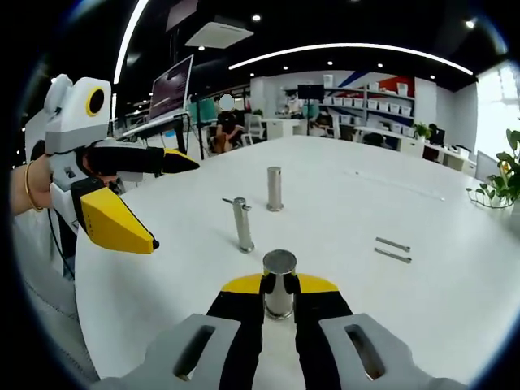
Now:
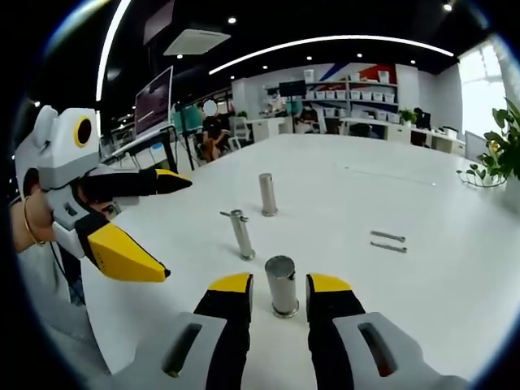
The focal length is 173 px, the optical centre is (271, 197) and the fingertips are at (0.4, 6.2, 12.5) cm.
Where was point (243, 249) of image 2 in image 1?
[242, 241]
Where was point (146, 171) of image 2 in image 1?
[154, 149]
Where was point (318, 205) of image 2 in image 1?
[324, 205]
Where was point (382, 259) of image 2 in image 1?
[384, 267]
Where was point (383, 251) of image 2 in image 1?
[386, 259]
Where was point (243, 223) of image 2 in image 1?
[245, 211]
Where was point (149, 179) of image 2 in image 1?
[156, 158]
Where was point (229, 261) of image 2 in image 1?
[227, 251]
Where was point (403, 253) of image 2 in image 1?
[407, 263]
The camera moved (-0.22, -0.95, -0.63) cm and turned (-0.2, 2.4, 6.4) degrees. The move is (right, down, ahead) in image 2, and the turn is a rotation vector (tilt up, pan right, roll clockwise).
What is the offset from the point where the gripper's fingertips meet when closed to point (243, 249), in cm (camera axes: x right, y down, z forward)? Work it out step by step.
Match in image 1: (242, 241)
Lens distortion: small
Corrected for the turn = (242, 241) rotated by (0.2, -2.4, -6.4) degrees = (240, 244)
Disparity in y = 244 − 249 = -5 px, too small to triangulate
Depth by eye ≈ 18.2 cm
Right of the camera ≈ -3.1 cm
Down from the camera ≈ 5.7 cm
From the fingertips = (right, down, depth) − fingertips = (-3.1, 5.7, 18.2) − (0.4, 6.2, 12.5) = (-3.5, -0.5, 5.7) cm
Would closing now pinch that exact spot? no
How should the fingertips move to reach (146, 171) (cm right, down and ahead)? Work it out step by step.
Match in image 1: (154, 149)
Lens distortion: too large to triangulate
Depth by eye ≈ 15.3 cm
Right of the camera ≈ -13.8 cm
Down from the camera ≈ -2.9 cm
From the fingertips = (right, down, depth) − fingertips = (-13.8, -2.9, 15.3) − (0.4, 6.2, 12.5) = (-14.2, -9.1, 2.8) cm
Would closing now pinch that exact spot? no
